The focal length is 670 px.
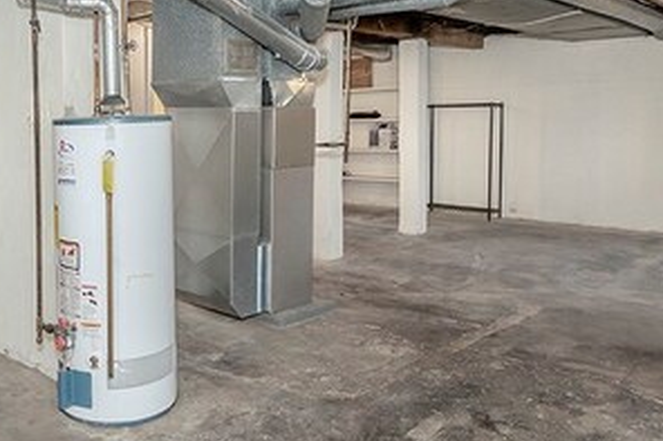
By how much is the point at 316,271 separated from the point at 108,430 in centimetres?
322

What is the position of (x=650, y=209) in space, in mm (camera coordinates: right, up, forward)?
(3355, 193, 8334)

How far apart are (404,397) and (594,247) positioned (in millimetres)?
4504

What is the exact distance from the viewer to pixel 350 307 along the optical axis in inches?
190

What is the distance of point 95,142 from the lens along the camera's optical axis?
8.58ft

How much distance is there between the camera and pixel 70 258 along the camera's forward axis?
272cm

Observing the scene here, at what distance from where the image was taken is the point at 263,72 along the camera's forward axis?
4369 mm

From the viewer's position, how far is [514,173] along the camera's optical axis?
9049 millimetres

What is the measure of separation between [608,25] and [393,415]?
5.22 meters

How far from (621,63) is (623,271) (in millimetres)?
3043

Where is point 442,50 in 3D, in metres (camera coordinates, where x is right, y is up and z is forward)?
(1.42, 2.32, 9.31)

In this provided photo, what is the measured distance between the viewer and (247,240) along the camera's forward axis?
4425 millimetres

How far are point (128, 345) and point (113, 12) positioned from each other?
1.54 m

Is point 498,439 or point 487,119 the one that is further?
point 487,119

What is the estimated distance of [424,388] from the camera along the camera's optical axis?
351 centimetres

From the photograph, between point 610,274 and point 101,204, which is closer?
point 101,204

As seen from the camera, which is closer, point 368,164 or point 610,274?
point 610,274

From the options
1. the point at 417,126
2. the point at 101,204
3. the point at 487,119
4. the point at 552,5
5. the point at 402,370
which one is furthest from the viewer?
the point at 487,119

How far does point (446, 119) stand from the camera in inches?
370

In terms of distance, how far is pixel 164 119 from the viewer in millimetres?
2847

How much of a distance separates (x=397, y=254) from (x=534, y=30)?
271cm

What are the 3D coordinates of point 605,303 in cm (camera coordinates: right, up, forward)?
(180, -53, 526)

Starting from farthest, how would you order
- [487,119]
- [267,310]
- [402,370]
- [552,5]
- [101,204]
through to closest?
1. [487,119]
2. [552,5]
3. [267,310]
4. [402,370]
5. [101,204]
